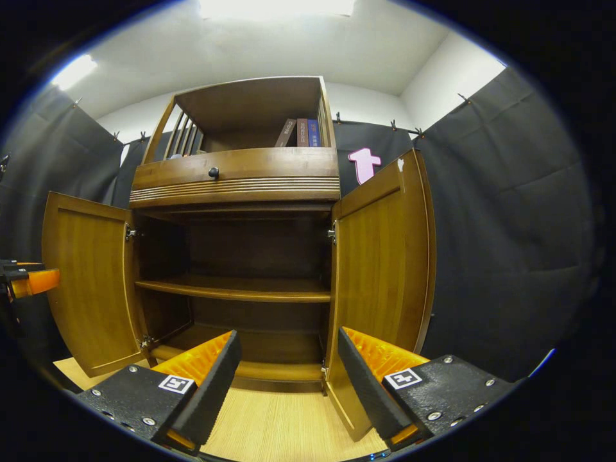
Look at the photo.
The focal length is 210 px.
Input: Is the cabinet at pixel (235,179) nearer the camera than pixel (214,324) is? Reply YES or NO.
Output: YES
Input: What's the depth of pixel (209,171) in this frame?
Output: Approx. 42.2cm
Input: What distance is pixel (205,348) from the camera at?
Output: Approx. 9.9cm
